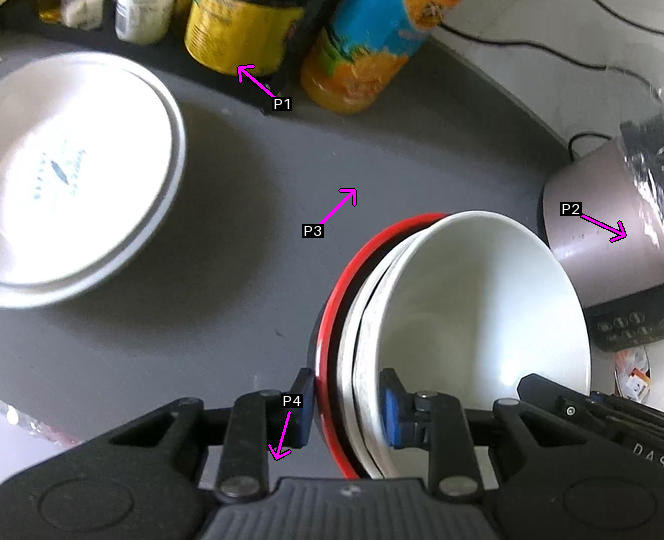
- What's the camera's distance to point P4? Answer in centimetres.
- 24.2cm
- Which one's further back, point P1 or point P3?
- Point P3
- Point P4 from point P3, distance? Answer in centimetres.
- 23.6cm
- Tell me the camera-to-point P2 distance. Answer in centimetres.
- 30.8cm
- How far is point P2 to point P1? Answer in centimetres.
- 41.4cm
